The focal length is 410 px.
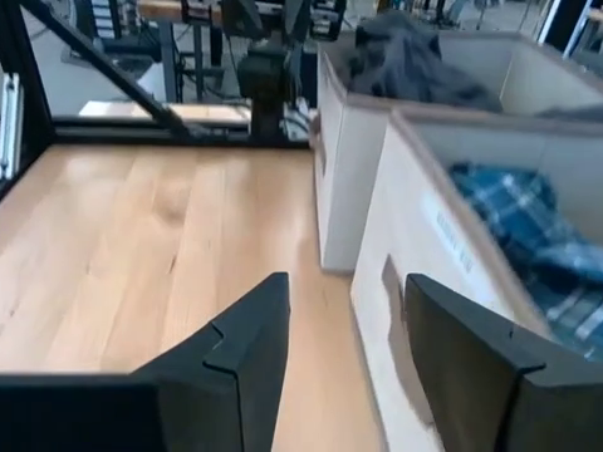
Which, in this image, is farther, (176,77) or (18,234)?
(176,77)

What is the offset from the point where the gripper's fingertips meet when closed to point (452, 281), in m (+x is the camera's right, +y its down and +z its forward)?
(0.070, 0.012, 0.114)

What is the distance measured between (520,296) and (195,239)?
41.7 centimetres

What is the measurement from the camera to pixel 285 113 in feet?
2.328

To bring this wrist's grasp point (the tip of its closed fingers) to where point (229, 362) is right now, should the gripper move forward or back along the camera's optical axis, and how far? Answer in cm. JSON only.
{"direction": "back", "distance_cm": 4.9}

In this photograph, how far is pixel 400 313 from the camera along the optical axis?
287mm

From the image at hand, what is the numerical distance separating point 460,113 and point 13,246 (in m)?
0.510

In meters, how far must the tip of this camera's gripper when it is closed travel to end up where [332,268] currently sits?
0.371

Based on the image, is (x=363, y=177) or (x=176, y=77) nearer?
(x=363, y=177)

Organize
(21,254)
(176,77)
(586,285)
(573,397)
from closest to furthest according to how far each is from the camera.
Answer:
(573,397), (586,285), (21,254), (176,77)

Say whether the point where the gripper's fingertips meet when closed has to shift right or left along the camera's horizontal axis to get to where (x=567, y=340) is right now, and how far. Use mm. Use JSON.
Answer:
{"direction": "right", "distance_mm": 130}

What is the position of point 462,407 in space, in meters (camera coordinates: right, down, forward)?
(0.030, 0.034, 0.074)

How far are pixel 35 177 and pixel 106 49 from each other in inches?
80.99

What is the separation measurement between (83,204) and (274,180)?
27.3 cm

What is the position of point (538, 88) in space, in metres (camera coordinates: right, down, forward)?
(0.309, -0.180, 0.520)

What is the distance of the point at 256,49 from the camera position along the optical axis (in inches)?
24.82

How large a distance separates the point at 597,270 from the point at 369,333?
0.191m

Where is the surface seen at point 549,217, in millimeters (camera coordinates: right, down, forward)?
(176, -6, 283)

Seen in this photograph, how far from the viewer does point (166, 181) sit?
2.040ft

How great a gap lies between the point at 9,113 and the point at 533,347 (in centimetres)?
74.5

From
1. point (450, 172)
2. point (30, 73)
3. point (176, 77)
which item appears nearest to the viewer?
point (450, 172)

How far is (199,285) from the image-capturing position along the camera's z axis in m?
0.452

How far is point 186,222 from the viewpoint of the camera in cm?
54.4

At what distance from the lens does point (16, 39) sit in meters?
0.593

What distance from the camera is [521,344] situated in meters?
0.065

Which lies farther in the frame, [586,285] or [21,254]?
[21,254]

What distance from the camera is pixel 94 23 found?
2.088 m
